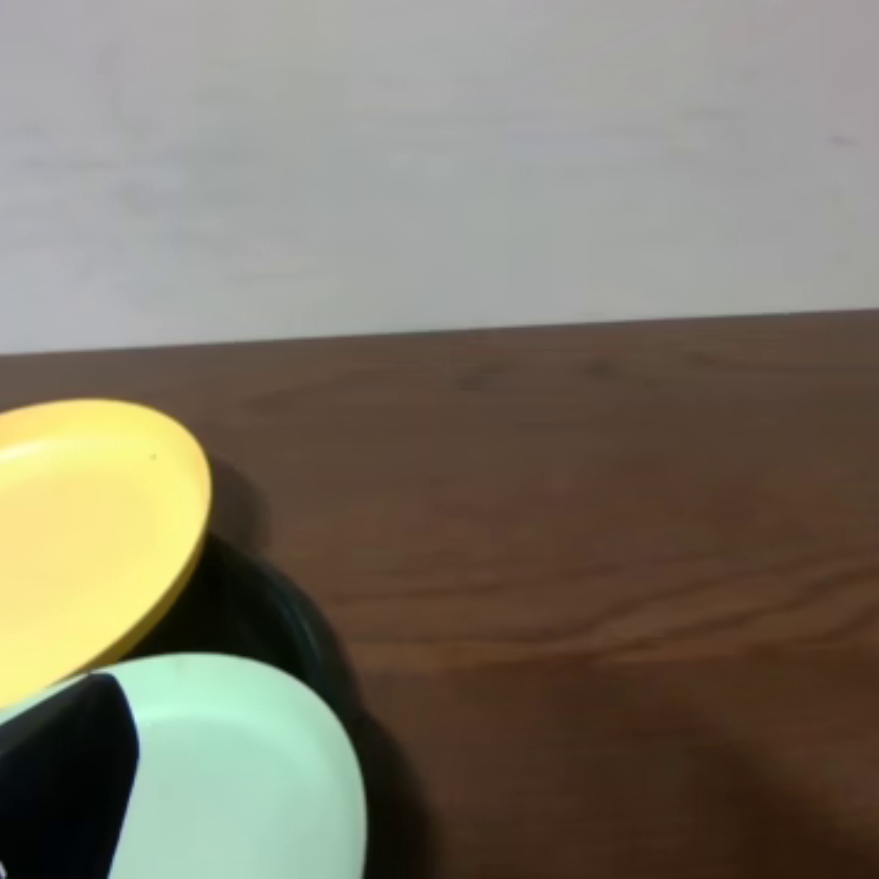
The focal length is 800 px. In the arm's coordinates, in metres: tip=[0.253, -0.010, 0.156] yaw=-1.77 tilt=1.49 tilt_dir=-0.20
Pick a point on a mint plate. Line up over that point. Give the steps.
Mint plate: pixel (238, 782)
Going straight down, the gripper lands: below the image
Gap right in the image ≈ -0.093 m
Gap up in the image ≈ 0.105 m
Image right, in the arm's axes = (cos(yaw), sin(yaw)) = (cos(-1.77), sin(-1.77)) = (-0.198, -0.980)
Image up, in the arm's axes = (-sin(yaw), cos(yaw)) = (0.980, -0.198)
Move = gap right × image right + gap up × image up = -0.093 × (-0.198, -0.980) + 0.105 × (0.980, -0.198) = (0.121, 0.070) m
Target = tip + move = (0.253, -0.010) + (0.121, 0.070) = (0.374, 0.060) m
Length of the move = √(0.121² + 0.070²) = 0.140 m
Lined up to begin with (within 0.02 m)? 0.140 ≥ 0.02, so no
